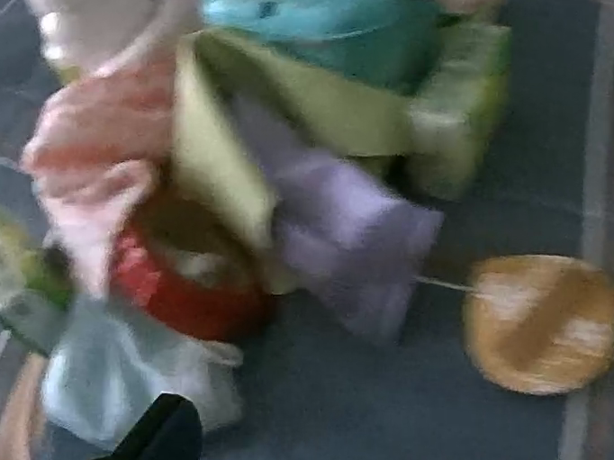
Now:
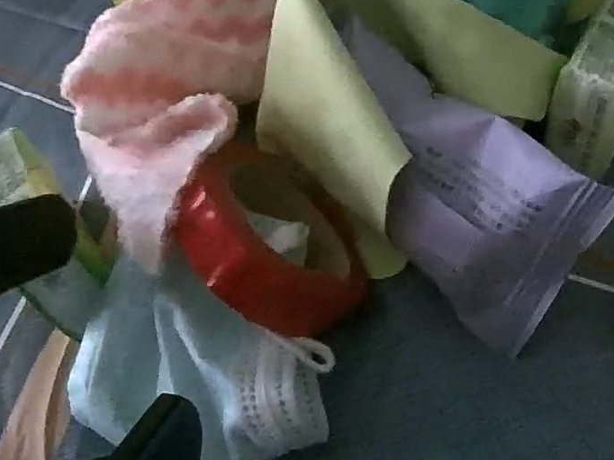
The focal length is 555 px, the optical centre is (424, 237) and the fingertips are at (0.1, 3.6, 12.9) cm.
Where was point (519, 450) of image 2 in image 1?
[394, 423]
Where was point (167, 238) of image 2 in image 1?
[110, 272]
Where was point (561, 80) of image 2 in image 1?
[402, 122]
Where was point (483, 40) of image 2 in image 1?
[337, 97]
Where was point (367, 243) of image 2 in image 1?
[266, 266]
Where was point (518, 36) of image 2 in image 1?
[368, 90]
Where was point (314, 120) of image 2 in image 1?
[211, 173]
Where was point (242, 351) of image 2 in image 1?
[171, 355]
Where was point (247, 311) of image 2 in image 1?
[172, 325]
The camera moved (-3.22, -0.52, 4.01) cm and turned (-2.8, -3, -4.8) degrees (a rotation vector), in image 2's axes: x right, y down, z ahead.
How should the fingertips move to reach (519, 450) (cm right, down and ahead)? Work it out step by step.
In image 1: (394, 423)
Lens distortion: too large to triangulate
Depth by eye ≈ 14.3 cm
Right of the camera ≈ 2.6 cm
Down from the camera ≈ 5.9 cm
Offset = (right, down, depth) - fingertips = (2.6, 5.9, 14.3) - (0.1, 3.6, 12.9) = (2.5, 2.3, 1.4) cm
Between the fingers? no
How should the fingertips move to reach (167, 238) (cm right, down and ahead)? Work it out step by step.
In image 1: (110, 272)
Lens distortion: too large to triangulate
Depth by eye ≈ 12.4 cm
Right of the camera ≈ -6.2 cm
Down from the camera ≈ 0.0 cm
Offset = (right, down, depth) - fingertips = (-6.2, 0.0, 12.4) - (0.1, 3.6, 12.9) = (-6.3, -3.6, -0.5) cm
Between the fingers? no
